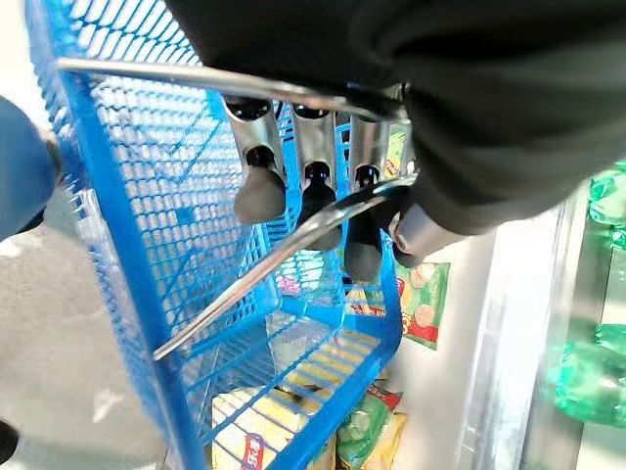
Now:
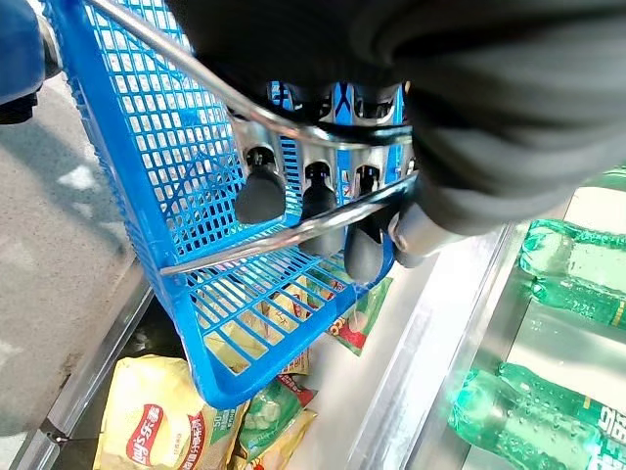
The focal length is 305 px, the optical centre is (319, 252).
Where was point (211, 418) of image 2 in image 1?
hidden
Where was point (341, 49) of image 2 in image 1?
on the gripper
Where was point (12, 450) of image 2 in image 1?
out of view
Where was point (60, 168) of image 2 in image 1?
hidden
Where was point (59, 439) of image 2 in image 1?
out of view
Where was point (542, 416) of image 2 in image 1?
out of view
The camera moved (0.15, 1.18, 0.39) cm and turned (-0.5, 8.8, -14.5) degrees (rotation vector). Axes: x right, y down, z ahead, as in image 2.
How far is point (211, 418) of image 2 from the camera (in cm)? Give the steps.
In image 1: hidden, so can't triangulate
Estimated depth ≈ 46.5 cm
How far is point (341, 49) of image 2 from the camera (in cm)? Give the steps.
In image 1: it moves with the camera, so can't triangulate
Estimated depth ≈ 6.2 cm
